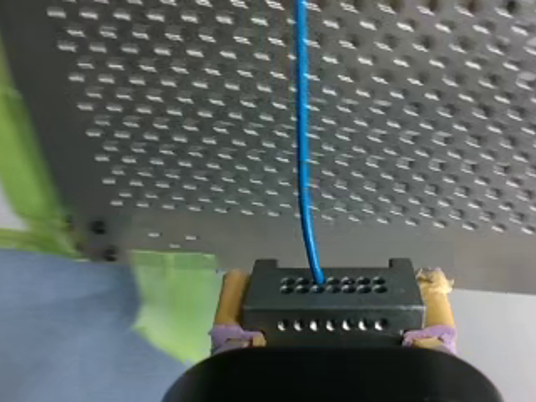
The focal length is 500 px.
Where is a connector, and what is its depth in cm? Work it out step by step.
Pixel: (332, 310)
Edge pixels: (243, 302), (422, 302)
Size in pixels = 422 - 243 = 179 px
Physical size ~ 3.9 cm
Depth = focal length * physical size / size in pixels = 500 * 3.9 / 179 = 10.9 cm
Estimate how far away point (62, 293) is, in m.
0.472
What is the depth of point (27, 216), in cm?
40.0
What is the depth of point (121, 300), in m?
0.473
